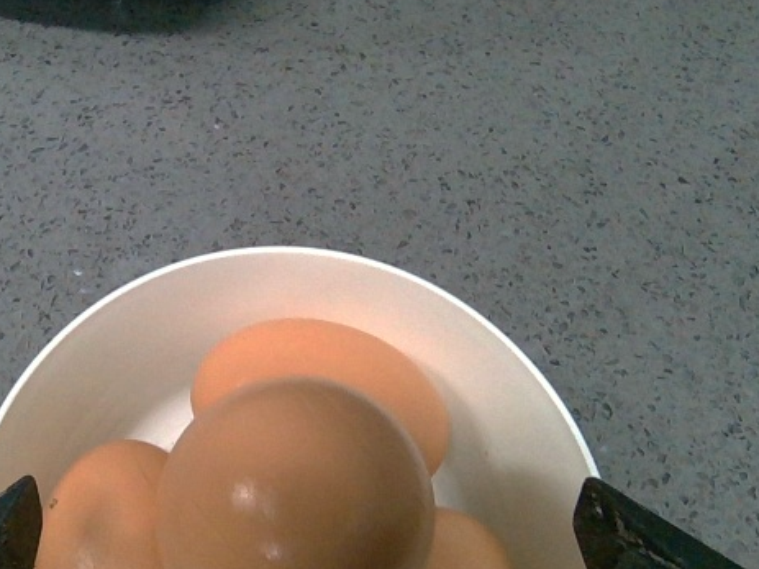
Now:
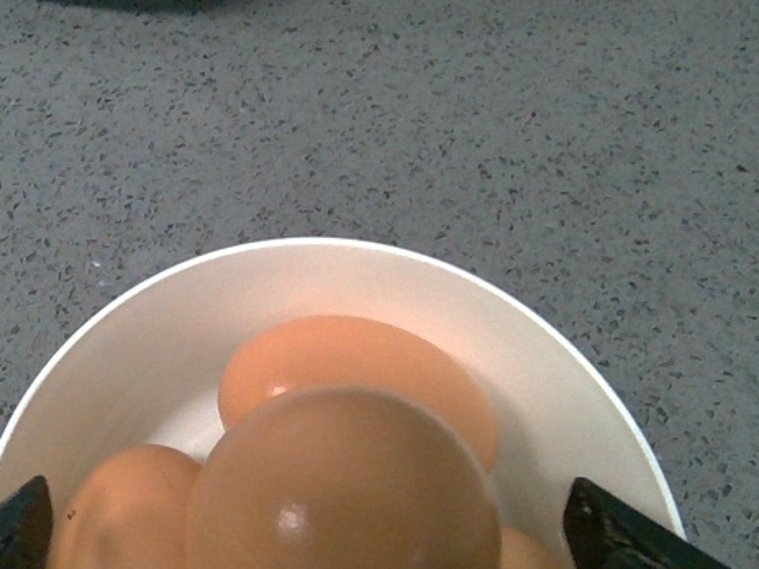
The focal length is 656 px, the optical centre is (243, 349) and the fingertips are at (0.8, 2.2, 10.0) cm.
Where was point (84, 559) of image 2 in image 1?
[65, 545]
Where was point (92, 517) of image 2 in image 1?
[73, 506]
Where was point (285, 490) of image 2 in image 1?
[243, 470]
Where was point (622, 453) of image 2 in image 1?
[558, 442]
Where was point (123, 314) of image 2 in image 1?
[102, 318]
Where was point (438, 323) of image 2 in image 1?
[395, 325]
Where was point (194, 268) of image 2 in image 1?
[168, 274]
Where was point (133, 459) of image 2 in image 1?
[111, 453]
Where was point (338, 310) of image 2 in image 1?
[303, 314]
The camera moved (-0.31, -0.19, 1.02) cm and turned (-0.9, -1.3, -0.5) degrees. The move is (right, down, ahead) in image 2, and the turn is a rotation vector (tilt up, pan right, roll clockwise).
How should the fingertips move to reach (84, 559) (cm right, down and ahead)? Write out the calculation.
Match in image 1: (65, 545)
Lens distortion: small
Without the rotation = (65, 545) rotated by (0.9, 1.3, 0.5) degrees = (80, 531)
Parallax in y = 531 − 559 = -28 px
Pixels from centre = 531 − 349 = 182 px
Depth = (focal length × move down − pixels from centre × move ahead) / parallax = (656 × (-0.19) − 182 × 1.02) / (-28) = (-124.64 − 185.64) / (-28) = -310.28 / (-28) = 11.1 cm
Right of the camera = (x − centre x) × depth / focal length = (84 − 243) × 11.1 / 656 = -2.7 cm
Down from the camera = (y − centre y) × depth / focal length = (559 − 349) × 11.1 / 656 = 3.6 cm
Offset = (right, down, depth) − fingertips = (-2.7, 3.6, 11.1) − (0.8, 2.2, 10.0) = (-3.5, 1.4, 1.1) cm
Between the fingers? maybe
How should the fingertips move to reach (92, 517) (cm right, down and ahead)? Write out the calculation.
Match in image 1: (73, 506)
Lens distortion: small
Without the rotation = (73, 506) rotated by (0.9, 1.3, 0.5) degrees = (88, 493)
Parallax in y = 493 − 517 = -24 px
Pixels from centre = 493 − 349 = 144 px
Depth = (focal length × move down − pixels from centre × move ahead) / parallax = (656 × (-0.19) − 144 × 1.02) / (-24) = (-124.64 − 146.88) / (-24) = -271.52 / (-24) = 11.3 cm
Right of the camera = (x − centre x) × depth / focal length = (92 − 243) × 11.3 / 656 = -2.6 cm
Down from the camera = (y − centre y) × depth / focal length = (517 − 349) × 11.3 / 656 = 2.9 cm
Offset = (right, down, depth) − fingertips = (-2.6, 2.9, 11.3) − (0.8, 2.2, 10.0) = (-3.4, 0.7, 1.3) cm
Between the fingers? maybe
